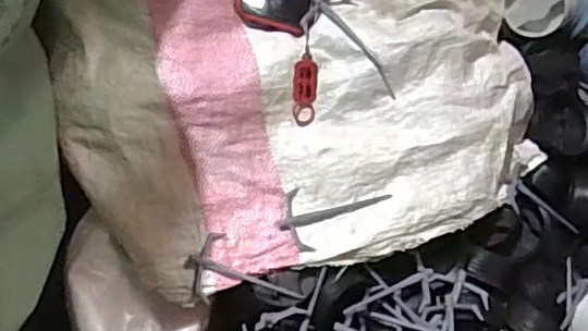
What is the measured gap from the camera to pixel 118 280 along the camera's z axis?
0.557 metres

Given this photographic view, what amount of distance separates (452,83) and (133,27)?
310 mm

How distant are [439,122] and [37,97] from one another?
0.375 meters

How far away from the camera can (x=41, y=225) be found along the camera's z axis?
0.498 meters

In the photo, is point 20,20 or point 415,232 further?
point 415,232

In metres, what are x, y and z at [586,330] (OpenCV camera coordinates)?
(0.285, 0.161, 0.606)

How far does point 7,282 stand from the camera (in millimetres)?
459

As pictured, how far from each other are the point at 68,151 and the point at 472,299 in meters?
0.417

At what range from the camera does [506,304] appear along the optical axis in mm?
664

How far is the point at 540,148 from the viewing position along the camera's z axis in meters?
0.680

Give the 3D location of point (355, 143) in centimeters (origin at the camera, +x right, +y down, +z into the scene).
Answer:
(6.0, -2.2, 60.2)

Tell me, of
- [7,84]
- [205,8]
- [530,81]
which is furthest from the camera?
[530,81]

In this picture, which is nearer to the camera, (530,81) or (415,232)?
(415,232)

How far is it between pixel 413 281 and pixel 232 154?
22.3 centimetres

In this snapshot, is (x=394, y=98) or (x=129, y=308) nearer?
(x=129, y=308)

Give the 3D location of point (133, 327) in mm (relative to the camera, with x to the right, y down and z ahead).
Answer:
(-142, 143, 551)

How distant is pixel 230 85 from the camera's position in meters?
0.578

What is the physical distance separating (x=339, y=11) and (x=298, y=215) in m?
0.207

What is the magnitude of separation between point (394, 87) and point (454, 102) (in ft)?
0.201

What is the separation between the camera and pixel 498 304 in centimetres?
62.2

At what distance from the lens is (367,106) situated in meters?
0.612

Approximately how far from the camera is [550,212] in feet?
2.147

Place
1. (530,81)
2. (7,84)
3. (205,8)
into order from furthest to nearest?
(530,81), (205,8), (7,84)
